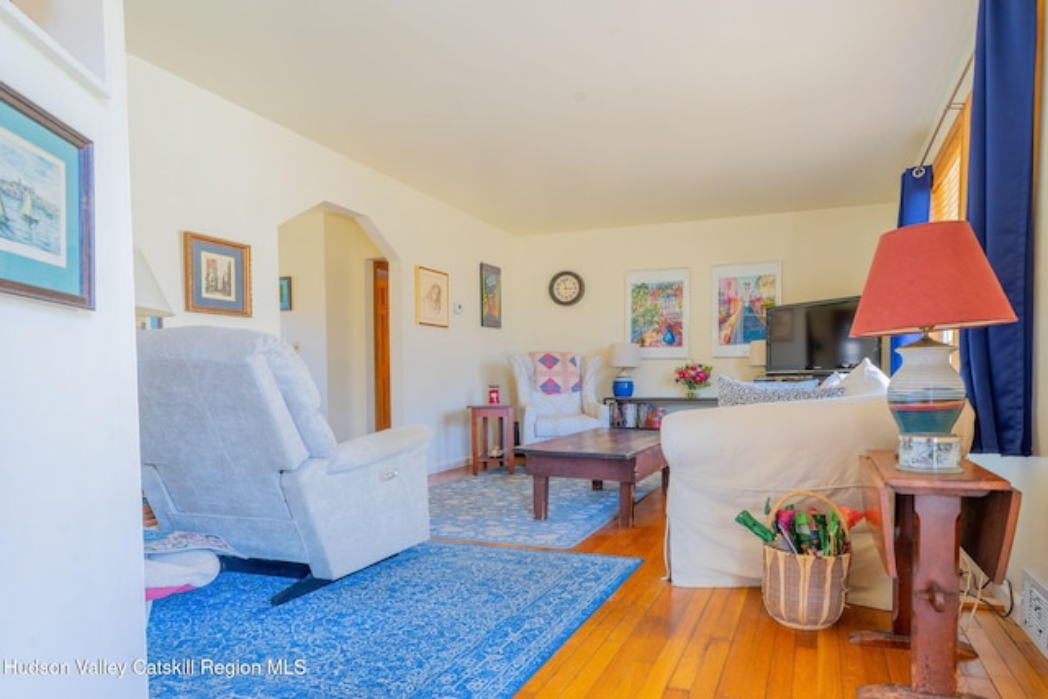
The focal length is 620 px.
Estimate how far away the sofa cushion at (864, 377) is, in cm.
272.8
